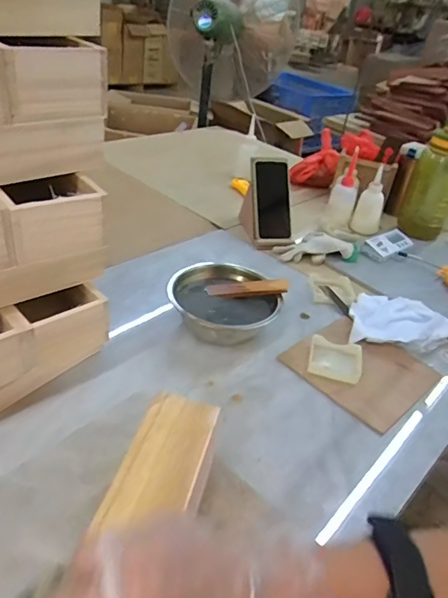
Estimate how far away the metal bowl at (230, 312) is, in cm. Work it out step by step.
Endpoints: (169, 301), (283, 301)
Physical size ≈ 18.0 cm
Size in pixels = 283 − 169 = 114 px
Focal length ≈ 470 px
Distance = focal length × physical size ÷ size in pixels = 470 × 18.0 ÷ 114 = 74.2 cm
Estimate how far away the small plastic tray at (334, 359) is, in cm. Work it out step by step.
Endpoints: (309, 353), (362, 366)
Physical size ≈ 8.2 cm
Size in pixels = √((362 − 309)² + (366 − 353)²) = 55 px
Distance = focal length × physical size ÷ size in pixels = 470 × 8.2 ÷ 55 = 70.1 cm
